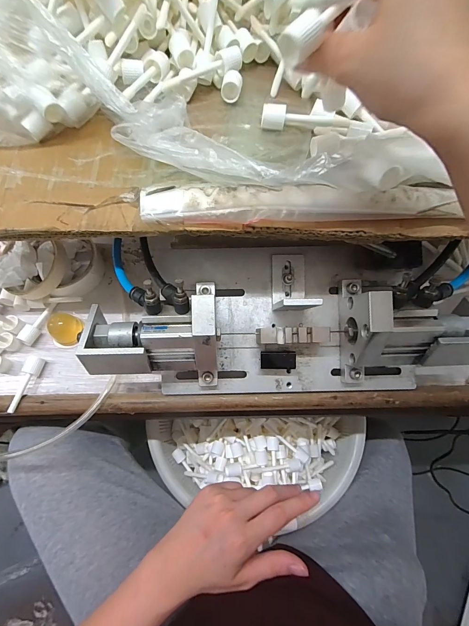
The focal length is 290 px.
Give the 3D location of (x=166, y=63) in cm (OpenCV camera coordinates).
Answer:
(-6.7, -23.7, 29.1)

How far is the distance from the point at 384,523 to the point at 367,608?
0.326 feet

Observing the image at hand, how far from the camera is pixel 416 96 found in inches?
6.27

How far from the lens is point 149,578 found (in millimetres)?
246

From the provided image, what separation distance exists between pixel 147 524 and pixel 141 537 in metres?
0.016

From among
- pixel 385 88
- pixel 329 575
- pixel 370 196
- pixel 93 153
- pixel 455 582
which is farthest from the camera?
pixel 455 582

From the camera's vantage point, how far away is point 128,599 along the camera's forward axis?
0.242m

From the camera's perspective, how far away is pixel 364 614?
1.070ft

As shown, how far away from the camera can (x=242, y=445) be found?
46.2cm

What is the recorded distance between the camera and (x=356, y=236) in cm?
25.4

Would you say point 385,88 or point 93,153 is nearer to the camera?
point 385,88

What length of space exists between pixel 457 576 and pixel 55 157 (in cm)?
140.7

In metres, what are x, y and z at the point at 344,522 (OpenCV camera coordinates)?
(0.157, 0.302, 0.413)

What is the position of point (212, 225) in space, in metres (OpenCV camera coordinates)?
(-0.019, -0.070, 0.244)

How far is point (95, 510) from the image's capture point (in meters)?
0.333

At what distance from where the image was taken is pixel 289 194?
244mm

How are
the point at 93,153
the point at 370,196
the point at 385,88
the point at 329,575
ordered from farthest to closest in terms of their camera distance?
the point at 329,575
the point at 93,153
the point at 370,196
the point at 385,88

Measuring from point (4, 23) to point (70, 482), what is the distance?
443 millimetres

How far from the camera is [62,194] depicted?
0.257 meters

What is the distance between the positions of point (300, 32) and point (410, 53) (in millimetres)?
63

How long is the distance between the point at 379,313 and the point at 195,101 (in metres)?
0.269

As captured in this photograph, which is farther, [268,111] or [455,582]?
[455,582]

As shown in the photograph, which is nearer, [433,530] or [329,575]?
[329,575]
